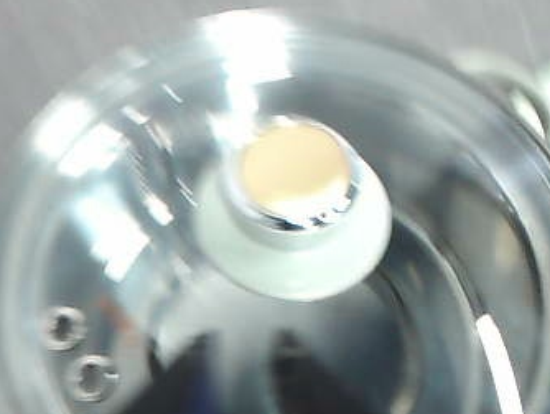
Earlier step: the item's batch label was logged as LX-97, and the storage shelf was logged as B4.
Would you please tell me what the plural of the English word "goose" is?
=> The plural of "goose" is "geese".
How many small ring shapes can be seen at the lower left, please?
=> Two
I need to know which is nearer the camera, point column 270, row 244 or point column 511, row 160.
=> Point column 270, row 244, by the look of it.
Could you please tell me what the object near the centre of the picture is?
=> It looks like a round knob with a shiny metal edge and a tan top.
From where this photo was taken, how far away is the lid at column 117, row 218? Roughly is fine.
=> That's 14 inches.
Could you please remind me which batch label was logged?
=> The batch label was logged as LX-97.
distance from camera to the knob at column 295, row 177? Roughly is fine.
=> Maybe 10 inches.
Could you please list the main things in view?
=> A clear round glass-like object, a knob with a tan top, two small rings
How far away does point column 280, row 332 sit from the point where this was shot? Roughly is fine.
=> Its depth is about 14 inches.
